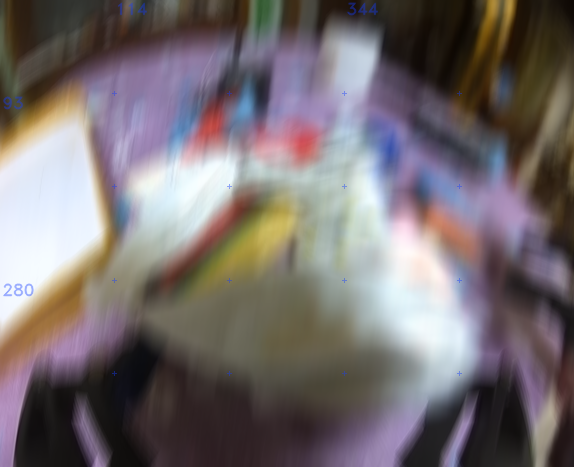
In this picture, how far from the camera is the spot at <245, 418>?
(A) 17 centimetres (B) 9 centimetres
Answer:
B
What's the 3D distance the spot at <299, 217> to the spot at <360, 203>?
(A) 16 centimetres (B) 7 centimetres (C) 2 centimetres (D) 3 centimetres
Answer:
D
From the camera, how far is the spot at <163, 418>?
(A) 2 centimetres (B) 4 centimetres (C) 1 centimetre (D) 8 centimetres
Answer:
D
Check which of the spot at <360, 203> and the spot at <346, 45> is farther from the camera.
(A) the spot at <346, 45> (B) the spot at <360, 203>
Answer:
A
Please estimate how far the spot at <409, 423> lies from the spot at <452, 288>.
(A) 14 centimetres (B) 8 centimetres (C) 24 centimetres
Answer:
B
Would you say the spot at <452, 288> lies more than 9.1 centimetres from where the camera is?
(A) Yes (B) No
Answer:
A
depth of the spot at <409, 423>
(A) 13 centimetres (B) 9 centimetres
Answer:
B
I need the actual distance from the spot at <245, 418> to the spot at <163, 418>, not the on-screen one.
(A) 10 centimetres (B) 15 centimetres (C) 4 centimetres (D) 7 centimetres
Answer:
C
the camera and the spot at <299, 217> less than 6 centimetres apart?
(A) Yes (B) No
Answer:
B
